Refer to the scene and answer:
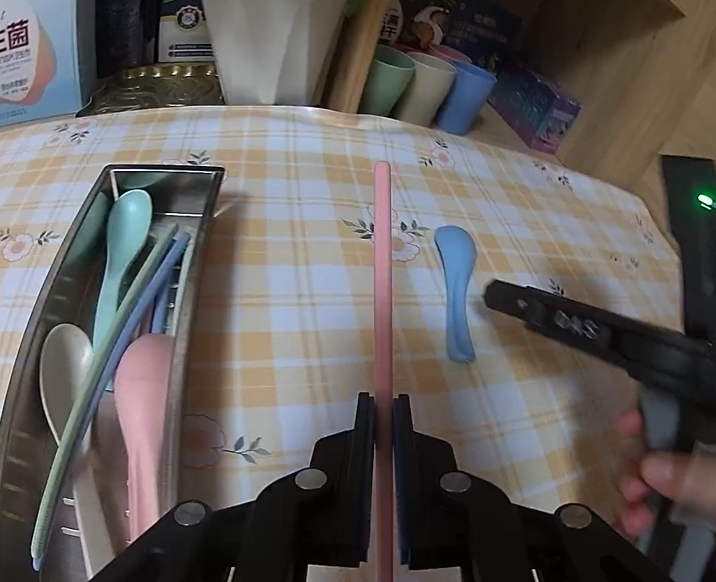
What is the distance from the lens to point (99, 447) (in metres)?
0.16

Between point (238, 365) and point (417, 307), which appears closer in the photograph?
point (238, 365)

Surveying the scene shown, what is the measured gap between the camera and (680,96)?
0.42 m

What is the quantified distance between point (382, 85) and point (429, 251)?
0.782ft

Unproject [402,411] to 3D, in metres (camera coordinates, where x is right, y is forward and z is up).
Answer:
(0.013, 0.112, -0.036)

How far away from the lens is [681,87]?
0.40 metres

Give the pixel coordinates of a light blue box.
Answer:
[11,58]

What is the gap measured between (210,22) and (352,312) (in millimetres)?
355

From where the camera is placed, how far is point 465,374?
0.814 ft

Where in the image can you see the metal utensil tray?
(34, 339)

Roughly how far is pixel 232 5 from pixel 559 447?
1.549 feet

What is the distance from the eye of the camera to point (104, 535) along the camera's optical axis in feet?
0.41

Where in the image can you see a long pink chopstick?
[383, 275]

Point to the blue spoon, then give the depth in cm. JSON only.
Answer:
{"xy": [456, 288], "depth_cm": 28.9}

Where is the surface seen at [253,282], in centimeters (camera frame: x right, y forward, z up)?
(-7.0, 25.7, 0.6)

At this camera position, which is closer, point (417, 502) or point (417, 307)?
point (417, 502)

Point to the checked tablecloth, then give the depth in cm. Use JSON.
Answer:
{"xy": [289, 237], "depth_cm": 29.2}

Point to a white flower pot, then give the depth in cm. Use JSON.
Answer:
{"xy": [276, 39], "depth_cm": 33.8}

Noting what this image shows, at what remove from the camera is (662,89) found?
0.41m

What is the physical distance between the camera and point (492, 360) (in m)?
0.26

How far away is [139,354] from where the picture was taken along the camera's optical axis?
0.18 m

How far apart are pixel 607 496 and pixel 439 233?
248mm

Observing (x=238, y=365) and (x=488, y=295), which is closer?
(x=238, y=365)
